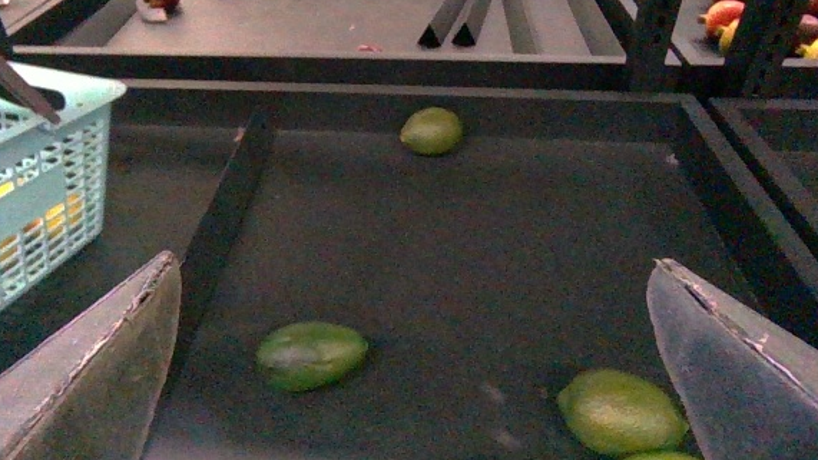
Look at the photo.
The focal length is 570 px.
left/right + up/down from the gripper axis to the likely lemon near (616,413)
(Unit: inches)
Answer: 7.1in to the right, then 12.5in down.
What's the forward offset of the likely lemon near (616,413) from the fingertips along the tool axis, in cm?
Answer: About 19.5cm.
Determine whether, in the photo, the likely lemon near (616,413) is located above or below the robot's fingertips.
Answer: Below.
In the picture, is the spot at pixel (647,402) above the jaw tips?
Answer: No.
